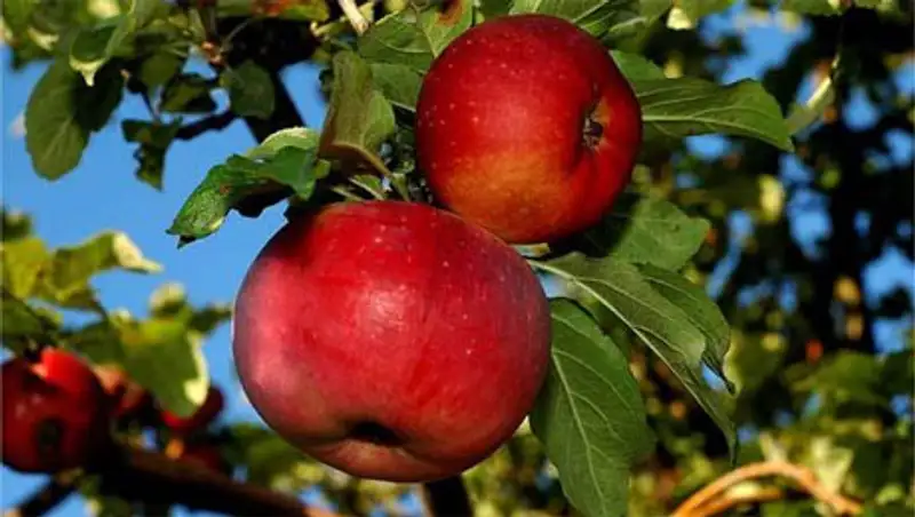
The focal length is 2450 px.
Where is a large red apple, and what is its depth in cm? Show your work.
Location: (391, 339)
Edges: (236, 311), (544, 366)
Size in pixels = √((544 - 236)² + (366 - 311)²) = 313 px
Real size ≈ 8.0 cm
Distance = focal length · real size / size in pixels = 2450 · 8.0 / 313 = 62.6 cm
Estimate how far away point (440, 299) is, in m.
0.624
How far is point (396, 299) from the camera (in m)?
0.621
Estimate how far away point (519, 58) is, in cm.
64.4
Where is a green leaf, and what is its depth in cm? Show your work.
Location: (646, 321)
Edges: (573, 253), (736, 440)
Size in pixels = √((736 - 573)² + (440 - 253)²) = 248 px
Real size ≈ 6.8 cm
Distance = focal length · real size / size in pixels = 2450 · 6.8 / 248 = 67.2 cm
